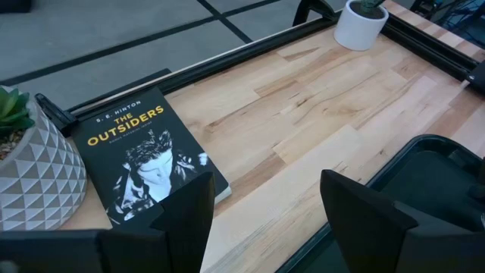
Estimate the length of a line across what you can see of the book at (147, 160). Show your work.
Actual span ≈ 14.4 cm
Endpoints: (94, 186), (194, 139)
Span in pixels = √((194 − 94)² + (186 − 139)²) = 110 px
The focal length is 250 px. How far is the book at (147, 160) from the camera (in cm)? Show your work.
Depth = focal length × actual span / span in pixels = 250 × 14.4 / 110 = 32.7 cm
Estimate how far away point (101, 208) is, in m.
0.316
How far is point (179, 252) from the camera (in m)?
0.066
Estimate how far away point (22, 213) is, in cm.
24.5
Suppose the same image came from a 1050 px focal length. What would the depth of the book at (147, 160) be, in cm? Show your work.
Depth = focal length × actual span / span in pixels = 1050 × 14.4 / 110 = 137.5 cm
